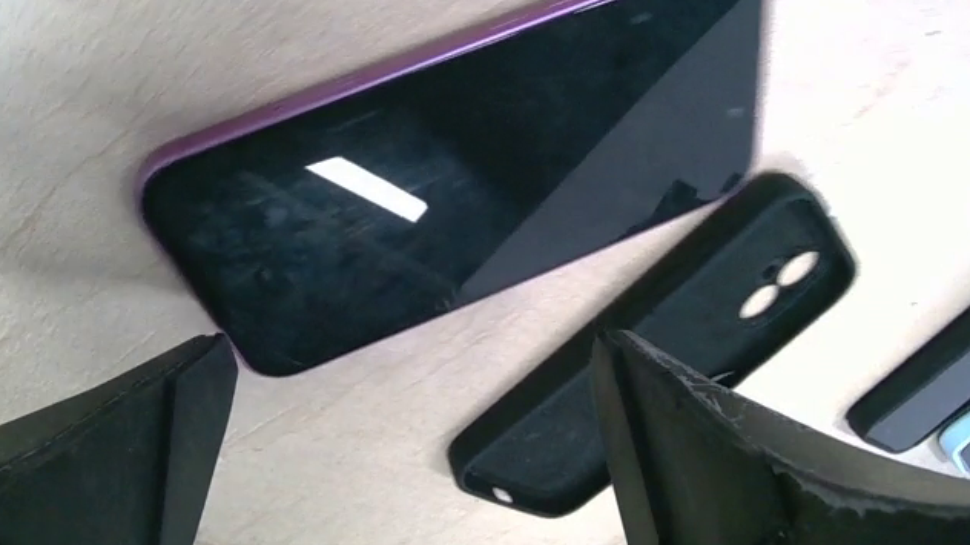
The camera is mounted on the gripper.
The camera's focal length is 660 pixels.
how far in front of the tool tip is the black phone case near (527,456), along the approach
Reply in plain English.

Ignoring sideways offset, the black phone case near (527,456) is ahead of the fingertips along the gripper's axis by 0.022 m.

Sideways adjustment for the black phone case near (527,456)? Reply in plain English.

The sideways correction needed to align the end effector with the black phone case near (527,456) is 0.037 m right.

